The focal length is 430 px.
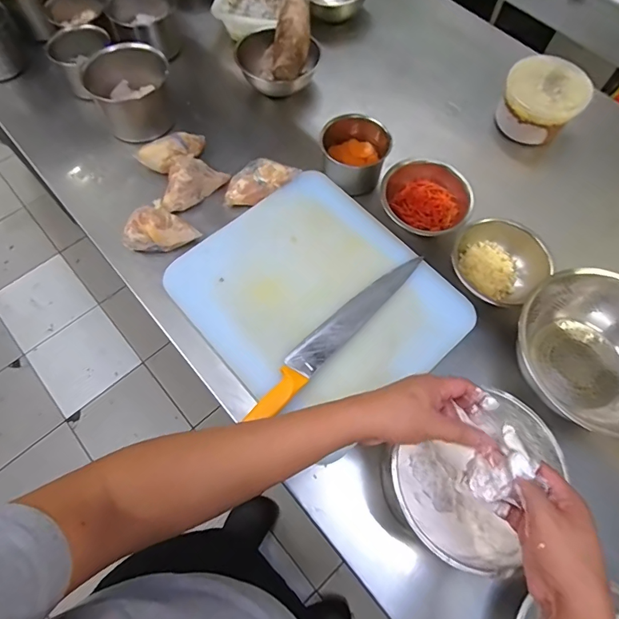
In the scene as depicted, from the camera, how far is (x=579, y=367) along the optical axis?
2.128ft

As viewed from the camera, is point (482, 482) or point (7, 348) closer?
point (482, 482)

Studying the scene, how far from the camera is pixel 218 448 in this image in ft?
1.279

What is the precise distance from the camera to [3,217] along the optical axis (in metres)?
1.853

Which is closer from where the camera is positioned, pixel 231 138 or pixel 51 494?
pixel 51 494

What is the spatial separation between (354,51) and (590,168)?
58.0 centimetres

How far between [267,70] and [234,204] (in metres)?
0.291

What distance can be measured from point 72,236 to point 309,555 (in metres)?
1.538

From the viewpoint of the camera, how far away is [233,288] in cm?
68.0

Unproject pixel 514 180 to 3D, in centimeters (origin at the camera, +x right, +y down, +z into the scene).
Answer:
(41.3, -26.1, 86.5)

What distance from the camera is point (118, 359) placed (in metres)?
1.583

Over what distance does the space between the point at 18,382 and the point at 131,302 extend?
0.496 m

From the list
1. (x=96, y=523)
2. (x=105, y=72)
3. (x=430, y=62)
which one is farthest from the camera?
(x=430, y=62)

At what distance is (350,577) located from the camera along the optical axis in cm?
130.3

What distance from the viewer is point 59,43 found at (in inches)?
33.27

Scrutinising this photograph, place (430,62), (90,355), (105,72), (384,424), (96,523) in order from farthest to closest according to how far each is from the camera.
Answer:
(90,355) → (430,62) → (105,72) → (384,424) → (96,523)

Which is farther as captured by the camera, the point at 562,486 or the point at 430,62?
the point at 430,62

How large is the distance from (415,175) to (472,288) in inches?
9.23

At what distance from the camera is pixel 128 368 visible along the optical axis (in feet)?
5.103

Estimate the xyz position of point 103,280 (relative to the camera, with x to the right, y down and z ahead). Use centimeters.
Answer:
(-83.2, -12.0, 169.9)

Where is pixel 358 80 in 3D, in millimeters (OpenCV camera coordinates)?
(112, -533, 979)

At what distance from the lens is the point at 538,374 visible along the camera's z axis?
0.645m

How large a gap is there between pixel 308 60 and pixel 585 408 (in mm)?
771
